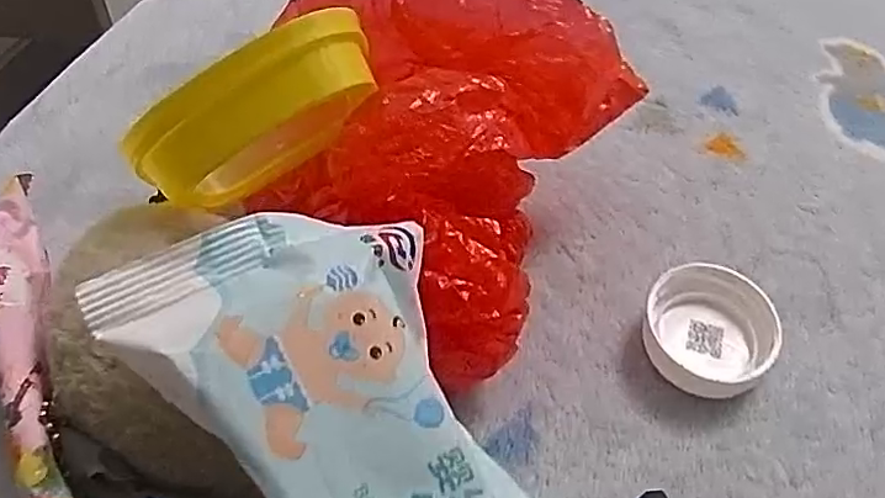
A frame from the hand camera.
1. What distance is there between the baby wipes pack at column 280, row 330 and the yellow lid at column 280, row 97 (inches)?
Looks like 2.3 in.
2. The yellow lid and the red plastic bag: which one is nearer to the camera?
Pretty sure it's the yellow lid.
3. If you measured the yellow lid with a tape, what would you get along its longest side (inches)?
Looks like 2.5 in.
